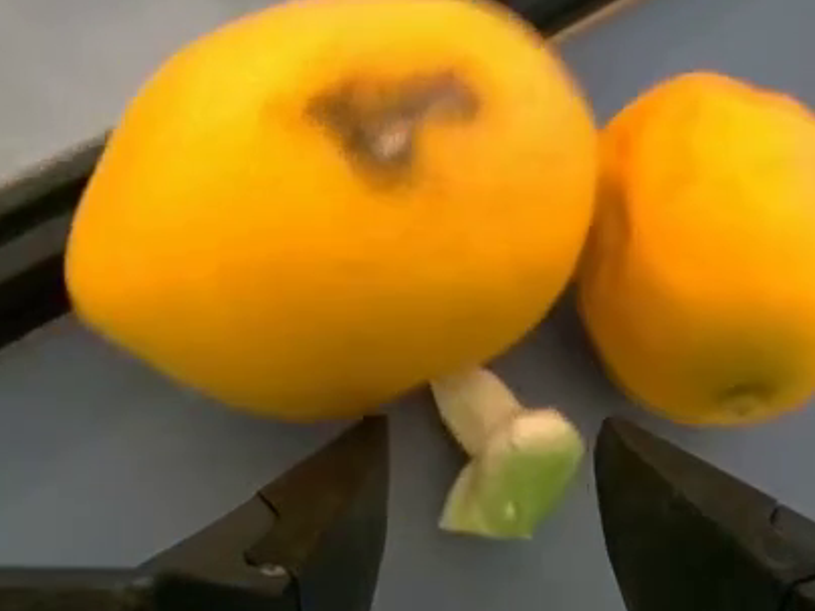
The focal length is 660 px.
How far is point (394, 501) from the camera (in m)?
0.13
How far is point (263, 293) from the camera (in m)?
0.08
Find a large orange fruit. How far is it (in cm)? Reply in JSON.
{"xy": [333, 212], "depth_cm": 8.1}
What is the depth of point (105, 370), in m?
0.13
